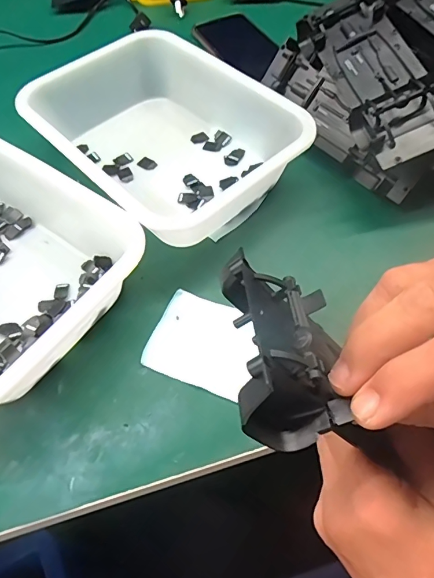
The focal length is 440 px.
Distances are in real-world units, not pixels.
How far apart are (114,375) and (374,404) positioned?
21.7 centimetres

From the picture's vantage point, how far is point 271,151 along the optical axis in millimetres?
430

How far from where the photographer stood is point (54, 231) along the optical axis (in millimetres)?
393

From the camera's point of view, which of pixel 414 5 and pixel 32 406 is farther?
pixel 414 5

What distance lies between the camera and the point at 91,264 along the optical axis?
379mm

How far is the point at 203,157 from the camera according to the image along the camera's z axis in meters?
0.449

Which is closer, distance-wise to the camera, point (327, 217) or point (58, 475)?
point (58, 475)

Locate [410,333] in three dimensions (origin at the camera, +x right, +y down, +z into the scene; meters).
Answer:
(0.069, 0.016, 0.156)

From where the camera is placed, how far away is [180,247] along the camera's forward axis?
0.390 metres

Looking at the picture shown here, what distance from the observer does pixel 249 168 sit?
438 mm

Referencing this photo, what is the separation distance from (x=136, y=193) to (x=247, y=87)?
147 mm

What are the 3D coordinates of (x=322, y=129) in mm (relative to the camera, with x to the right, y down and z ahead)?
(103, -156, 429)

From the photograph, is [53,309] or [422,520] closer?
[422,520]

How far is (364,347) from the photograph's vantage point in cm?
16.3

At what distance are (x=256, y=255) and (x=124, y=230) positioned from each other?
11.7cm

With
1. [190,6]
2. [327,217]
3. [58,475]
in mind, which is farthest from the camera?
[190,6]

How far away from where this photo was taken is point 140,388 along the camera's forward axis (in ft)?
1.052

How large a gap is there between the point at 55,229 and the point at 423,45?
366 millimetres

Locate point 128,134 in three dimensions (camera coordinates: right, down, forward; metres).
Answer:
(-0.095, -0.166, 0.470)

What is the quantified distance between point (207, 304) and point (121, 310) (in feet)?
0.229

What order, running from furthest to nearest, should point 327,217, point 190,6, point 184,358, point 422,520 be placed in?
1. point 190,6
2. point 327,217
3. point 184,358
4. point 422,520

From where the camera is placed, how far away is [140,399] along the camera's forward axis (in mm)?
316

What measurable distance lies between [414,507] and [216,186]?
0.319 m
